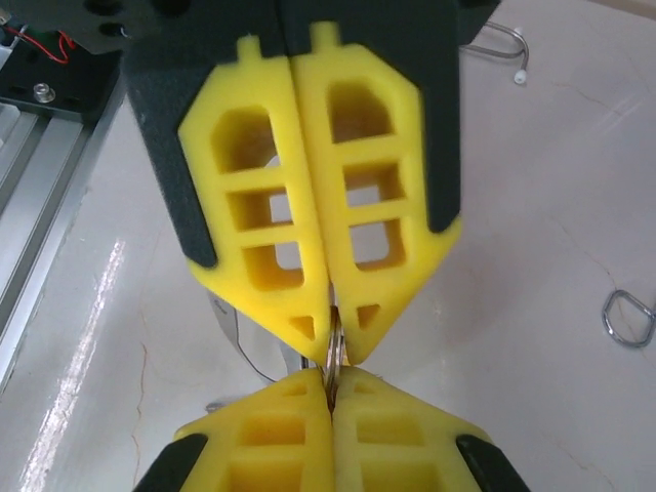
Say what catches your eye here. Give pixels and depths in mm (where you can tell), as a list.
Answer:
- silver key blade [234,333]: 248 mm
- thin silvery ring [333,352]

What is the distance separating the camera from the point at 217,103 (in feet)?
0.210

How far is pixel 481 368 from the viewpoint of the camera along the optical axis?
0.273m

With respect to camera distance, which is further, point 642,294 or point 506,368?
point 642,294

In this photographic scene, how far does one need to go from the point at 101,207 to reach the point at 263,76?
24.6 cm

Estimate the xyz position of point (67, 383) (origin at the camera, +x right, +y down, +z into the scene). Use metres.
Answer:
(-0.141, 0.075, 0.218)

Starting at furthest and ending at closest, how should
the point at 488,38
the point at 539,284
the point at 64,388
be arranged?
the point at 488,38 → the point at 539,284 → the point at 64,388

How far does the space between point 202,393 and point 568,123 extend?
0.419 metres

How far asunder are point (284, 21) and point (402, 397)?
0.068 meters

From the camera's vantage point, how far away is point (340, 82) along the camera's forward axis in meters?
0.063

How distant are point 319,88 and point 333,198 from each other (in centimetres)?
1.8

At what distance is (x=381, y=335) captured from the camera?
0.275 ft

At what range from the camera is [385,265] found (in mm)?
78

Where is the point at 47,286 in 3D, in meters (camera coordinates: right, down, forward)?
(-0.166, 0.024, 0.237)

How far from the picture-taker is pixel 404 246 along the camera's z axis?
7.6 cm

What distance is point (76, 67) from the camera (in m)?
0.296

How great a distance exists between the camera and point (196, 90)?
0.208 ft

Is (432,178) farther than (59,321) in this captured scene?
No
